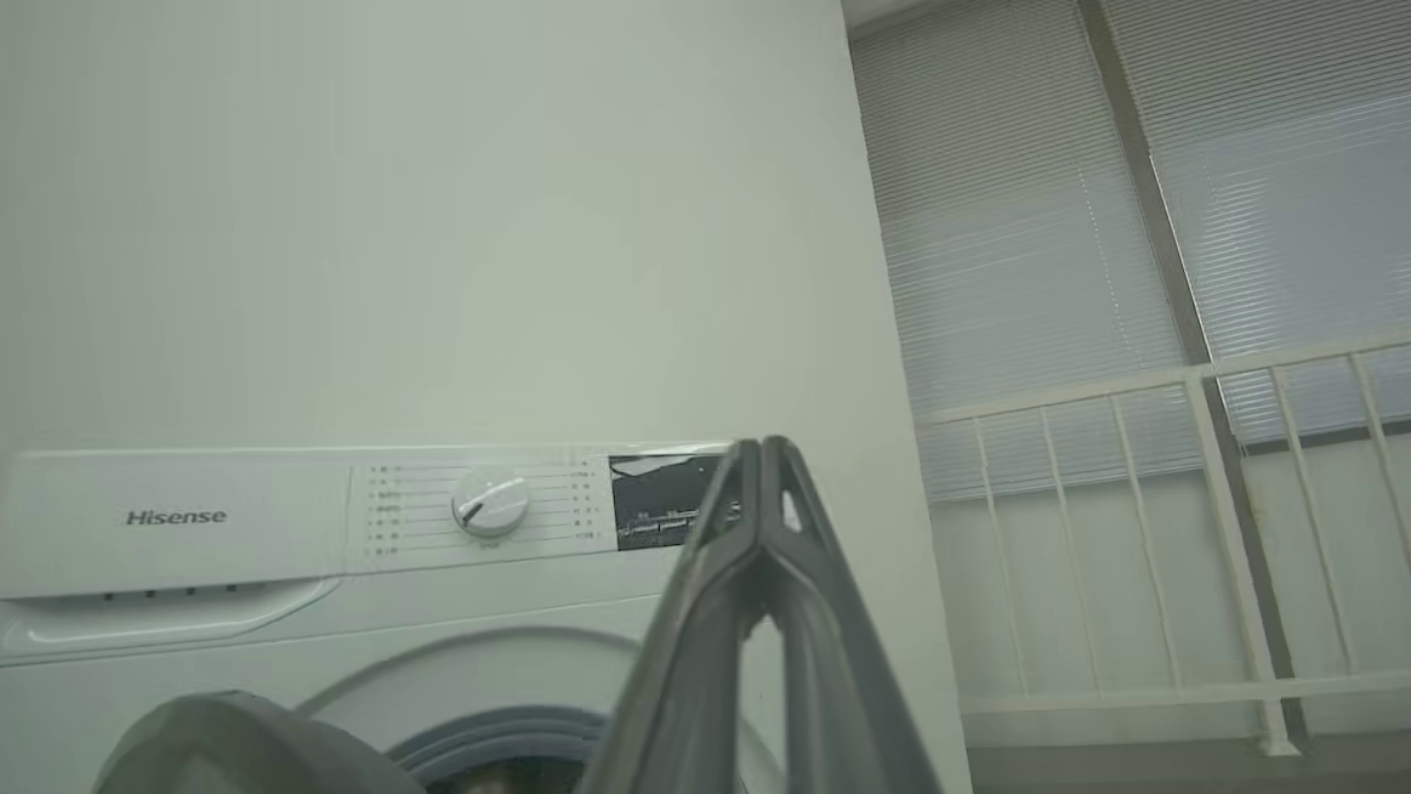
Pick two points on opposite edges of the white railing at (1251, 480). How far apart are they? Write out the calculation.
Physical size ≈ 88.0 cm
Opposite edges: (1231, 360), (1289, 697)
Apparent size = √((1289 − 1231)² + (697 − 360)²) = 342 px
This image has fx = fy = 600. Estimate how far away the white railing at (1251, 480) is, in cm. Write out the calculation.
Depth = focal length × physical size ÷ apparent size = 600 × 88.0 ÷ 342 = 154.4 cm
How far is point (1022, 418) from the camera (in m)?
1.77
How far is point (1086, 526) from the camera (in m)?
1.73
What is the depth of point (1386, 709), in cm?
142.2
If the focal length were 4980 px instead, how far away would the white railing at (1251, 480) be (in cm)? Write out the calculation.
Depth = focal length × physical size ÷ apparent size = 4980 × 88.0 ÷ 342 = 1281.4 cm
